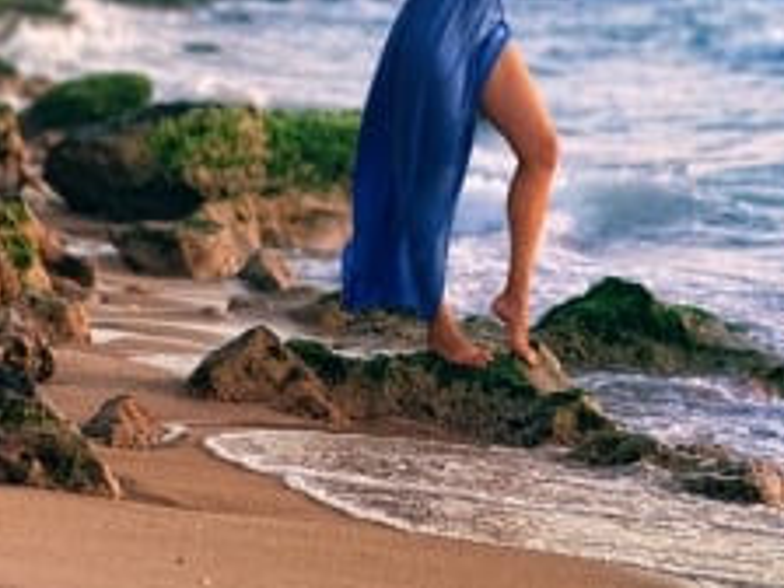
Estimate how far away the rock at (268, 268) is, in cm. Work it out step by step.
Endpoints: (236, 274), (292, 274)
Physical span: about 21.7 cm
Apparent span = 292 - 236 = 56 px
Focal length: about 2700 px
Depth = focal length * physical span / apparent span = 2700 * 21.7 / 56 = 1046.2 cm
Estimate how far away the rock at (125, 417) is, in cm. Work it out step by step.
Endpoints: (80, 427), (161, 428)
Physical span: about 20.8 cm
Apparent span = sqrt((161 - 80)^2 + (428 - 427)^2) = 81 px
Depth = focal length * physical span / apparent span = 2700 * 20.8 / 81 = 693.3 cm
